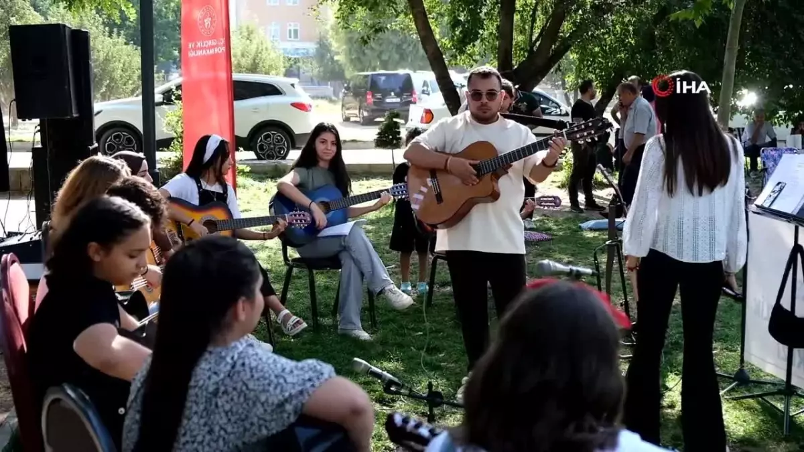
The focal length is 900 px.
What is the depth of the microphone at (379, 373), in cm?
250.4
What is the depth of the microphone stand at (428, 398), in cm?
268.2
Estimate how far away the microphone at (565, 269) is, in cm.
254.5
